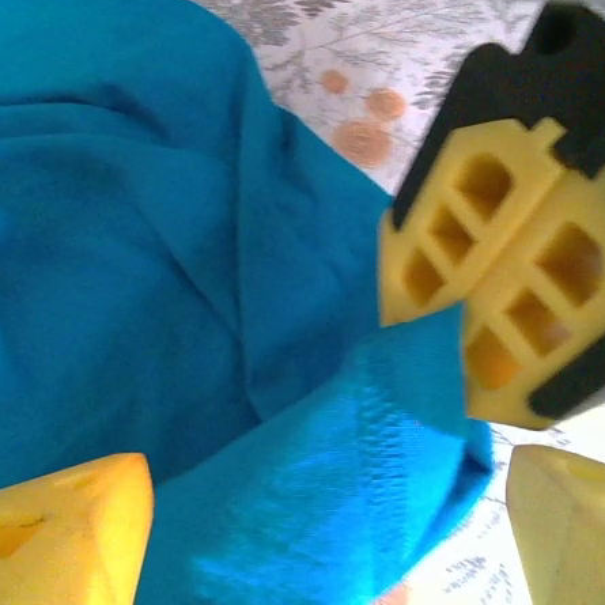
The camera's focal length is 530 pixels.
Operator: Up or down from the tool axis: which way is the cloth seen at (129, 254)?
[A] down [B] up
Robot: A
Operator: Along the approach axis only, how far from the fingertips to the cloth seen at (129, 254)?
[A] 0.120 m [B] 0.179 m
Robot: B
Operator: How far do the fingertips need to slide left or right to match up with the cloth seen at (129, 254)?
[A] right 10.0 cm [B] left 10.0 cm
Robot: B
